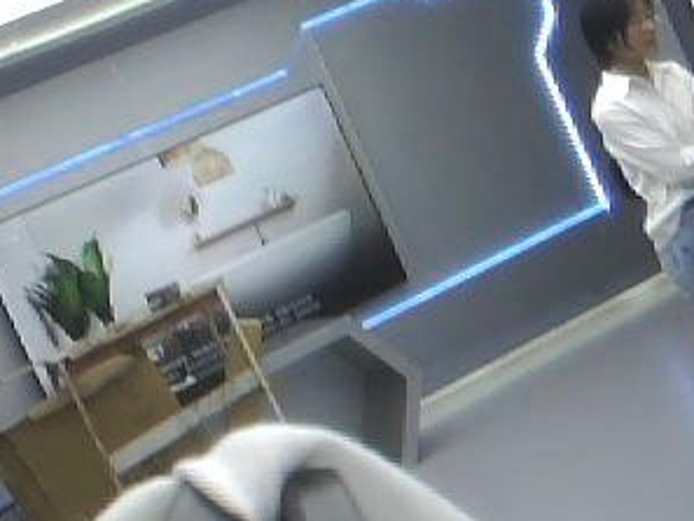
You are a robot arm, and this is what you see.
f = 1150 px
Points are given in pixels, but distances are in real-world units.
1. Determine the distance from pixel (568, 300) to pixel (174, 374). A rough figure will do.
Around 8ft, point to point.
2. Determine the distance from pixel (223, 517) to pixel (316, 351). A rough figure will do.
Around 18ft, point to point.
3. Determine the distance from pixel (578, 225) to pixel (424, 31). A rough figure will do.
Around 5ft, point to point.
4. What distance is pixel (103, 281) from the camera at? A rough figure will do.
It's 18ft away.
5. Let me know whether pixel (316, 351) is farther from the camera than 40ft.
No.
6. depth of pixel (424, 31)
A rough figure will do.
Its depth is about 22ft.
7. how much further back is pixel (568, 300) compared to pixel (223, 517)
A rough figure will do.
It's 21ft deeper.
8. From where the camera sits, does pixel (174, 374) lie nearer than pixel (578, 225)?
Yes.
